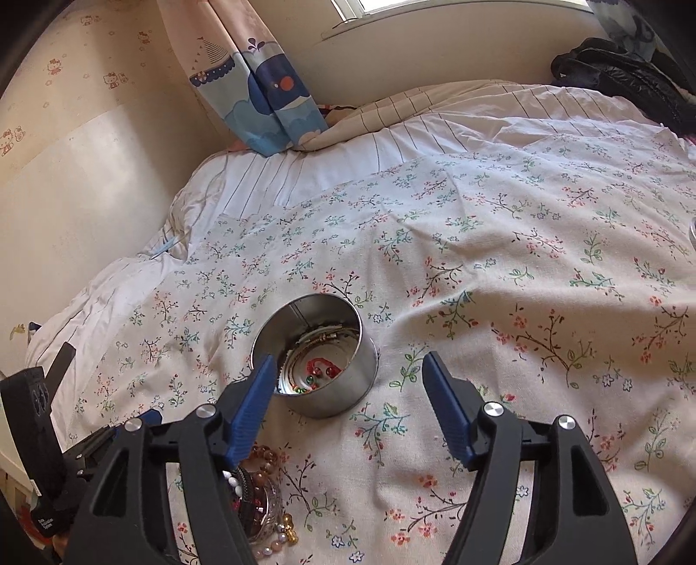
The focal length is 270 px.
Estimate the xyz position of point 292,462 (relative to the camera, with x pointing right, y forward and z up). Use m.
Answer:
(-0.044, 0.175, -0.133)

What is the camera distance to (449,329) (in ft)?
0.65

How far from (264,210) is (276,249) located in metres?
0.25

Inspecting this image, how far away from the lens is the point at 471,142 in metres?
0.45

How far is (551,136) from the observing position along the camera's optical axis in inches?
13.00

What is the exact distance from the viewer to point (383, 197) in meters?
0.41

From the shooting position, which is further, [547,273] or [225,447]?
[547,273]

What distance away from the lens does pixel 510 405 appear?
0.439 feet

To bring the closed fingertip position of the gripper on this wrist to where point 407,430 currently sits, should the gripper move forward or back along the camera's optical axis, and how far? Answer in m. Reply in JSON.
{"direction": "forward", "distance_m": 0.034}

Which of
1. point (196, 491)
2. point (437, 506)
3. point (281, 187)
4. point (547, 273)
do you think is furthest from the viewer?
point (281, 187)

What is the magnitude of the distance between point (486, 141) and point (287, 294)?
46.3cm

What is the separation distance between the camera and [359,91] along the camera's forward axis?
802 mm

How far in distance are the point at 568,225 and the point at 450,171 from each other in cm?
21.5

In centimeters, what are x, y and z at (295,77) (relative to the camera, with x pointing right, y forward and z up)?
(-18.6, 69.3, 74.5)

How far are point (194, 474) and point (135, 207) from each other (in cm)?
99.9

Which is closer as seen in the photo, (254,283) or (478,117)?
(254,283)

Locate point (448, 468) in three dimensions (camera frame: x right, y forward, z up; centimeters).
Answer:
(6.2, 13.3, -11.1)

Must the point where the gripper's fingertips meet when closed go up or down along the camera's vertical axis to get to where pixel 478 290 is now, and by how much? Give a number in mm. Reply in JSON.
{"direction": "up", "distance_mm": 37}

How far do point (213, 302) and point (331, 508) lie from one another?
1.164ft

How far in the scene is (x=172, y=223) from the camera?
28.90 inches

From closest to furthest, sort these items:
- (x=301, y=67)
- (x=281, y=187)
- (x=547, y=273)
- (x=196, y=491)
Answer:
(x=196, y=491), (x=547, y=273), (x=281, y=187), (x=301, y=67)

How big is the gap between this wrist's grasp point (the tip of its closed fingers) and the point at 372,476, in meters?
0.09

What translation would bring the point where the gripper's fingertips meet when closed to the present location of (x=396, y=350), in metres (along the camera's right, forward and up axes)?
(0.039, 0.092, -0.013)

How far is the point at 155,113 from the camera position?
27.43 inches

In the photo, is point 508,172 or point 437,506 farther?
point 508,172

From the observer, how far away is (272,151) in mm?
799

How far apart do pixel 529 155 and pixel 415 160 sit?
0.723 ft
